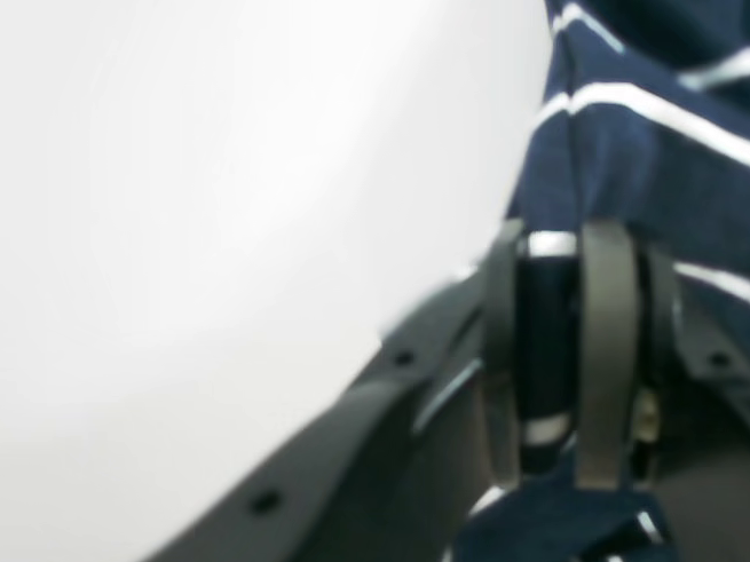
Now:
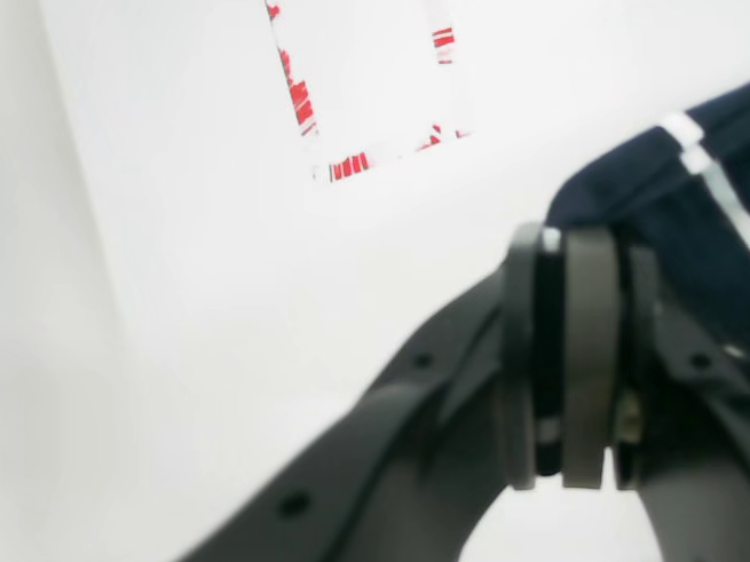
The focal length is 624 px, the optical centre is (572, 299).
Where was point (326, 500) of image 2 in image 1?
on the gripper
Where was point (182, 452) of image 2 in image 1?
out of view
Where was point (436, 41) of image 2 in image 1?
out of view
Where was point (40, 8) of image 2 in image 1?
out of view
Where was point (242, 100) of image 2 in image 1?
out of view
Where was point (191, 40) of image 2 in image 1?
out of view
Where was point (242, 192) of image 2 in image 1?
out of view
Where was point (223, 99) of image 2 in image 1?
out of view
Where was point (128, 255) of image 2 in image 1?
out of view
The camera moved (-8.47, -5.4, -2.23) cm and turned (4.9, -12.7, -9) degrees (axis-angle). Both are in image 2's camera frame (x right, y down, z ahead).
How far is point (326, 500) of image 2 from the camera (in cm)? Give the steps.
Match in image 1: it moves with the camera, so can't triangulate
Depth ≈ 6.2 cm
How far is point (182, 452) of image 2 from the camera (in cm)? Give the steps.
Match in image 1: out of view, so can't triangulate
Depth ≈ 31.9 cm
